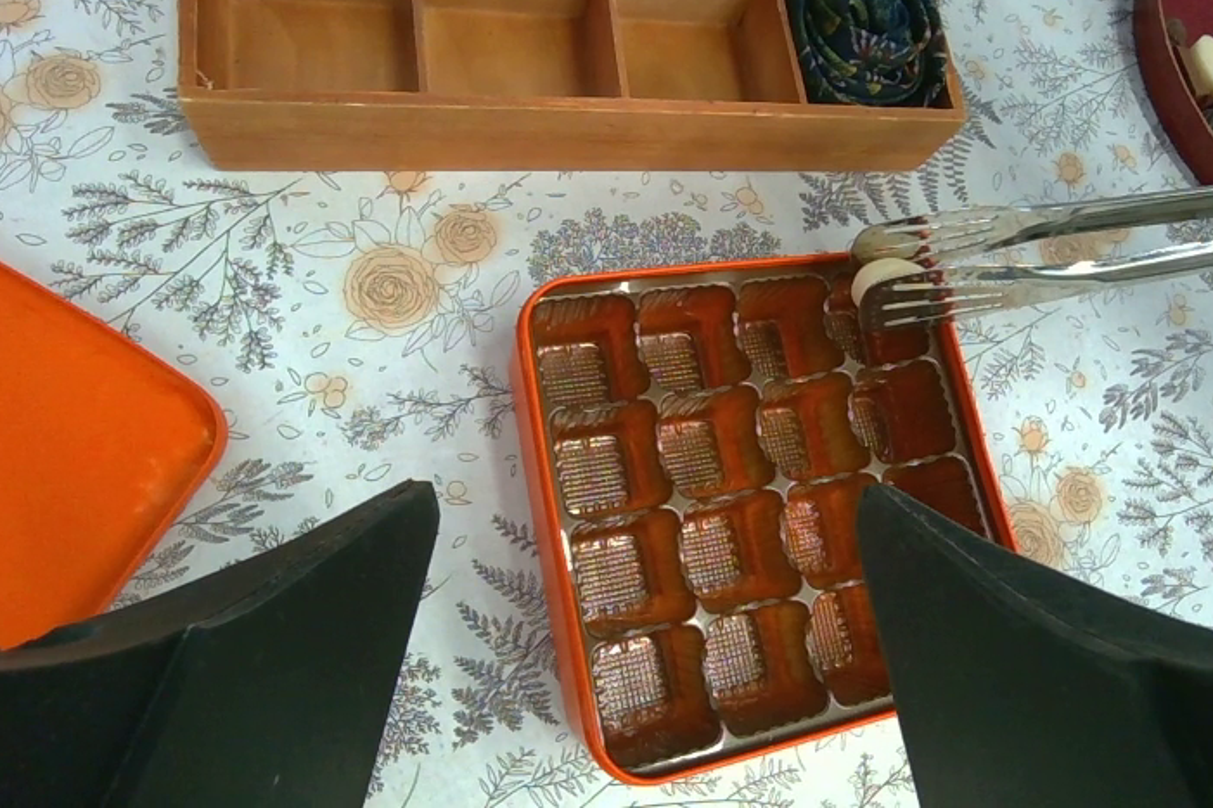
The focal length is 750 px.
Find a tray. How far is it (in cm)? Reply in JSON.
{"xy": [717, 410], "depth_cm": 32.8}
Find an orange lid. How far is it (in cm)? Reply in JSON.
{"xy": [70, 431], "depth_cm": 27.5}
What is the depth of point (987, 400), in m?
0.383
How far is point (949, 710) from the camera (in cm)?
10.3
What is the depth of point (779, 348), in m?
0.319
